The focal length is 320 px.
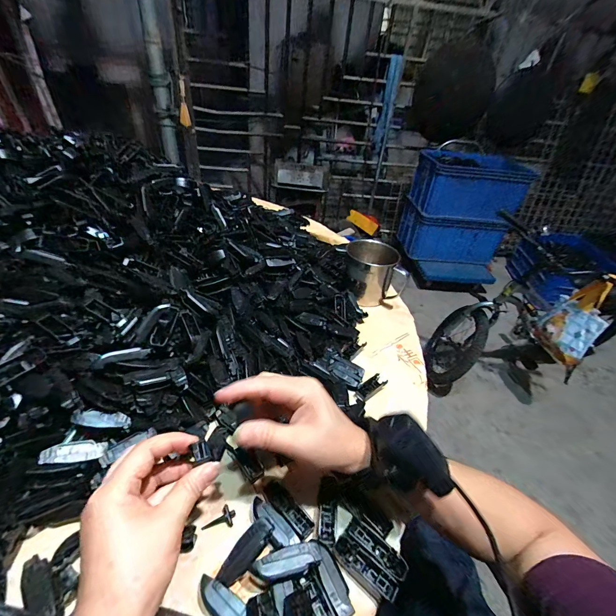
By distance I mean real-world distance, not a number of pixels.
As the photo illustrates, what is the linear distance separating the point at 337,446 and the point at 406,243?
2246mm

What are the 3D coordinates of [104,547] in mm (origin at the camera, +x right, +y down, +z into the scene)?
(-118, 139, 186)

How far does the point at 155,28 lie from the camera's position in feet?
5.778

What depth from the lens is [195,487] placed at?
23.5cm

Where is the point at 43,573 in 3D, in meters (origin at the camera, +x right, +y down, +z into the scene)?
(-0.201, 0.202, 0.244)

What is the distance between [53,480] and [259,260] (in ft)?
1.125

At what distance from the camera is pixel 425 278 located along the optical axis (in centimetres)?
241.1

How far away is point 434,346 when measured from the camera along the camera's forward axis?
5.146ft

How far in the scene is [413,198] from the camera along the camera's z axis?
2.155 meters

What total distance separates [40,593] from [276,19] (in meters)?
2.671

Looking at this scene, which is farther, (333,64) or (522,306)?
(333,64)

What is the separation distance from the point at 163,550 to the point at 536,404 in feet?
5.800

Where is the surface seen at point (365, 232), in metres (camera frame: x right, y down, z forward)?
(0.480, -0.632, 2.684)

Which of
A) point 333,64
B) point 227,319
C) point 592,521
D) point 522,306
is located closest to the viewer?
point 227,319

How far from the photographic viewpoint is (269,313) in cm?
45.2

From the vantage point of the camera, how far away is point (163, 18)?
67.94 inches

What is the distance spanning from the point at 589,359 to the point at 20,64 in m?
3.666

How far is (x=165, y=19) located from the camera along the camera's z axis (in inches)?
68.10

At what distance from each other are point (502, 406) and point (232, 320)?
1495mm

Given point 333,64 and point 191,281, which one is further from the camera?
point 333,64

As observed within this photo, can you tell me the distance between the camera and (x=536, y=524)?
29.9cm

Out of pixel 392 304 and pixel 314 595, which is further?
pixel 392 304

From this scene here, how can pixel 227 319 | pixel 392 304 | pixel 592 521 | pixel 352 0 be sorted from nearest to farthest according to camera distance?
pixel 227 319, pixel 392 304, pixel 592 521, pixel 352 0
